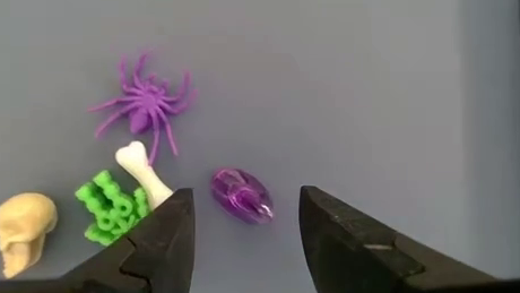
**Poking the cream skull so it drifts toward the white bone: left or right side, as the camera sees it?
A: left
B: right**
A

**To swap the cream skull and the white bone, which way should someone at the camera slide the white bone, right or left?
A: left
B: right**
A

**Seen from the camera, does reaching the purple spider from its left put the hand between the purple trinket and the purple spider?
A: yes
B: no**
B

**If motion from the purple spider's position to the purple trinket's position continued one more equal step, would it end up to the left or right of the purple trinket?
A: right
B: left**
A

